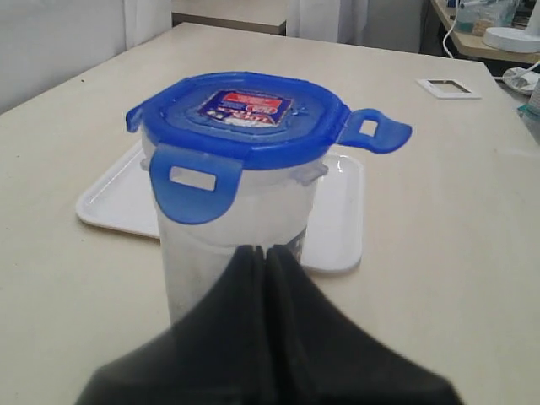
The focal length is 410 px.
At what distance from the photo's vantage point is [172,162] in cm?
15.3

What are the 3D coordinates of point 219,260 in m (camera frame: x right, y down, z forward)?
(-0.021, 0.033, 0.182)

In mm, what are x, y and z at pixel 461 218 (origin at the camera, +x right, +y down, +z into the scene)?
(188, 34, 408)

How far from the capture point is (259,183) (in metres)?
0.155

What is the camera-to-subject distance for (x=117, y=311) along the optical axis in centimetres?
29.3

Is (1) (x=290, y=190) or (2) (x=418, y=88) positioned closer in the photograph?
(1) (x=290, y=190)

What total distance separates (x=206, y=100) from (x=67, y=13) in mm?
582

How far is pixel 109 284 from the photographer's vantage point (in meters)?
0.313

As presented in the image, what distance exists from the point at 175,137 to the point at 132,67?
623 millimetres

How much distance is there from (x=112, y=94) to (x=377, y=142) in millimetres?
541

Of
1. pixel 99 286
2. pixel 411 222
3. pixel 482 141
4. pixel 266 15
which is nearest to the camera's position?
pixel 99 286

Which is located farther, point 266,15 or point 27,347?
point 266,15

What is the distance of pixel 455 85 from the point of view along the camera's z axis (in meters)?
0.735

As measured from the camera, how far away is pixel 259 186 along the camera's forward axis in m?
0.157

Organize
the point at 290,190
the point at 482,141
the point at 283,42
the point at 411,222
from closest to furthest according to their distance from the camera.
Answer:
the point at 290,190
the point at 411,222
the point at 482,141
the point at 283,42

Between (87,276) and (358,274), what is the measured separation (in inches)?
8.30

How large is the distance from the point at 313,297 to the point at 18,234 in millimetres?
344

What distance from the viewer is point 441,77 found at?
76.7cm

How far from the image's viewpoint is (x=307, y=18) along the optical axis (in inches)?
39.03

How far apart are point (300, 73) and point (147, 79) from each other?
26.5cm

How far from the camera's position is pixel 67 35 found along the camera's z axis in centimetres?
65.2

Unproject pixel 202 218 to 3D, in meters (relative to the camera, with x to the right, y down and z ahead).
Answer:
(-0.025, 0.013, 0.156)

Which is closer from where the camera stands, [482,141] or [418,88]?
[482,141]
